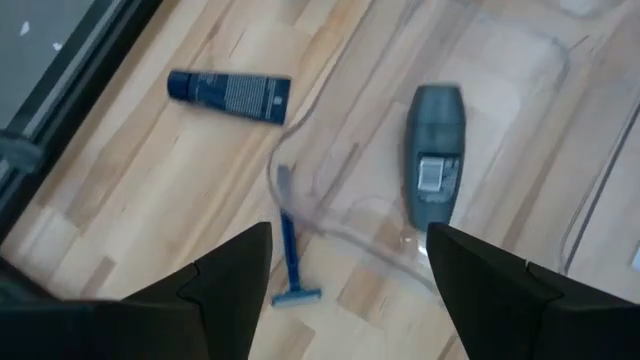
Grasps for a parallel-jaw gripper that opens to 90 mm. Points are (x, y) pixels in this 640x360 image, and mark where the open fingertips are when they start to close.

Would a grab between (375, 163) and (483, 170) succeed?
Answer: Yes

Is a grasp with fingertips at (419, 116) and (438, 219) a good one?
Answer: No

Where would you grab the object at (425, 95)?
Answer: [[389, 161], [468, 164]]

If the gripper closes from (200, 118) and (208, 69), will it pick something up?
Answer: Yes

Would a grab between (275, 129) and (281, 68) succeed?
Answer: No

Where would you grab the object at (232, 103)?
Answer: [[225, 127], [231, 66]]

